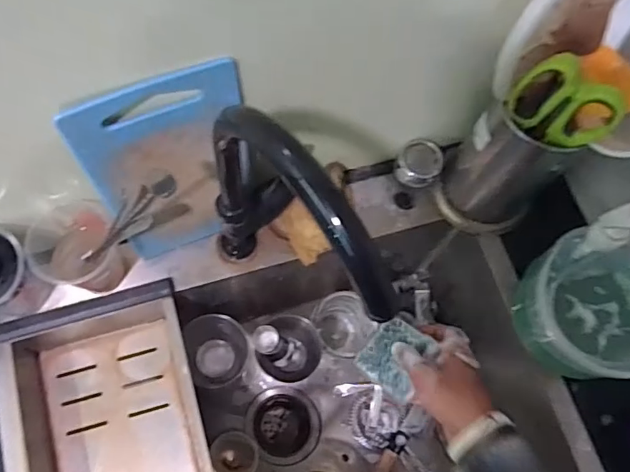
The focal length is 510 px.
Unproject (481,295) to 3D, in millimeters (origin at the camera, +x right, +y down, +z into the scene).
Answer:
(231, 88, 746)

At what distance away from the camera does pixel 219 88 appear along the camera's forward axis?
41.8cm

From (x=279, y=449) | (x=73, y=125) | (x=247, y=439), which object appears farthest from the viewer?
(x=279, y=449)

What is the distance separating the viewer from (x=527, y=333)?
566mm

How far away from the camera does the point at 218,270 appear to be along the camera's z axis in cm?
58.5

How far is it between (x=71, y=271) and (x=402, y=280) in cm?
48.5

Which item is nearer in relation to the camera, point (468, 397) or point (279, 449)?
point (468, 397)

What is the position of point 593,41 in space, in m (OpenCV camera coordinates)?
(0.222, -0.155, 0.456)

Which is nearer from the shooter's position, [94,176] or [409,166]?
[94,176]

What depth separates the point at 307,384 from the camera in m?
0.761

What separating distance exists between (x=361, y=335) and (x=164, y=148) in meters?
0.439

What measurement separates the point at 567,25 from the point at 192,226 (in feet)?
1.310

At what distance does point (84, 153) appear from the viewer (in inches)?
16.20

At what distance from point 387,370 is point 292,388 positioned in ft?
0.786

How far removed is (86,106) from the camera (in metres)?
0.372

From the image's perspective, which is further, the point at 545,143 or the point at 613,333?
the point at 613,333

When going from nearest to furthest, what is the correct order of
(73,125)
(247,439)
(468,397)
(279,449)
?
(73,125) → (468,397) → (247,439) → (279,449)

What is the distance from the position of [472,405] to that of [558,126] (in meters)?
0.259

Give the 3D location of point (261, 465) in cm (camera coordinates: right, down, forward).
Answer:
(-8.1, 33.7, 71.3)

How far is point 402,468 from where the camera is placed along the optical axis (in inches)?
28.06

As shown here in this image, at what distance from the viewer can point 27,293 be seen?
0.541 m

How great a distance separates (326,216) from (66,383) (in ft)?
1.522

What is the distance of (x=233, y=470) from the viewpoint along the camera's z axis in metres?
0.705
